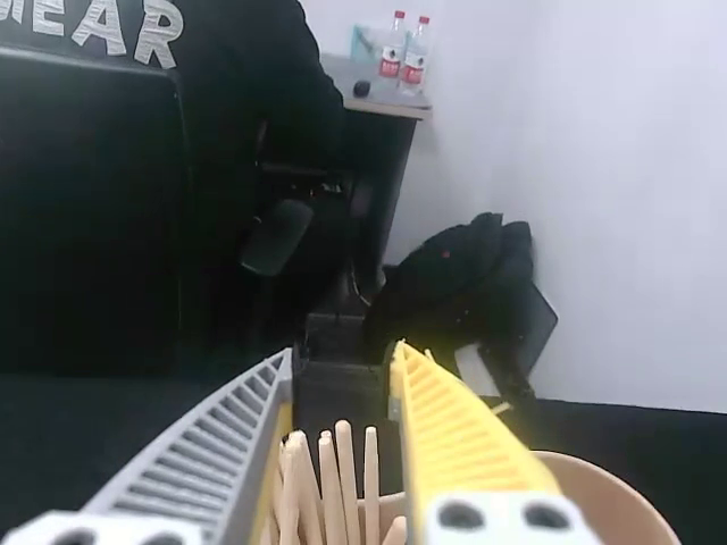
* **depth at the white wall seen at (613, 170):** 0.987 m
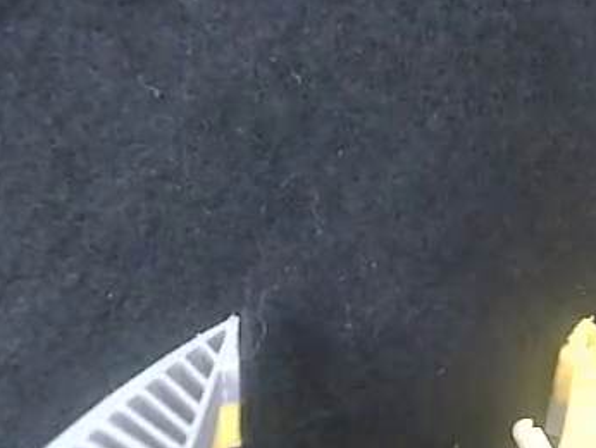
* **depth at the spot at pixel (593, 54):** 0.160 m
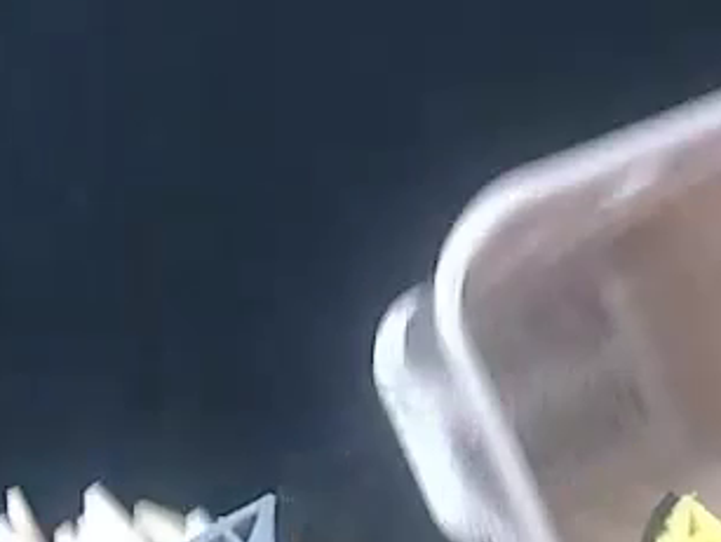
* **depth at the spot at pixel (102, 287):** 0.296 m
